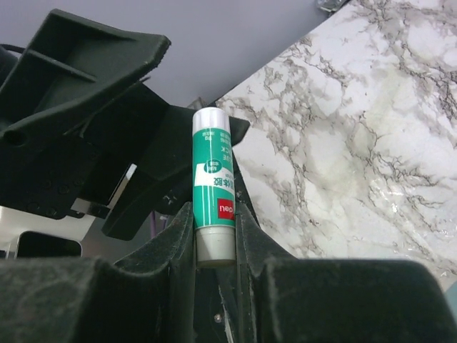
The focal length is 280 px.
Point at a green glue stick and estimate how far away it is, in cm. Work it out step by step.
Location: (211, 153)
Opposite edges: (192, 187), (233, 187)
Size in the image = 233 - 192 = 41 px
Real size ≈ 1.8 cm
Distance from the camera = focal length * real size / size in the image = 280 * 1.8 / 41 = 12.3 cm
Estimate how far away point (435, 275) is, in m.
0.289
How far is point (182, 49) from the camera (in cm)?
57.9
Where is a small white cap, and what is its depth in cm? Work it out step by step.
Location: (215, 239)
Opposite edges: (215, 226), (216, 266)
Size in the image = sqrt((216 - 215)^2 + (266 - 226)^2) = 40 px
Real size ≈ 1.6 cm
Distance from the camera = focal length * real size / size in the image = 280 * 1.6 / 40 = 11.2 cm
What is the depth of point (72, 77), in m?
0.128
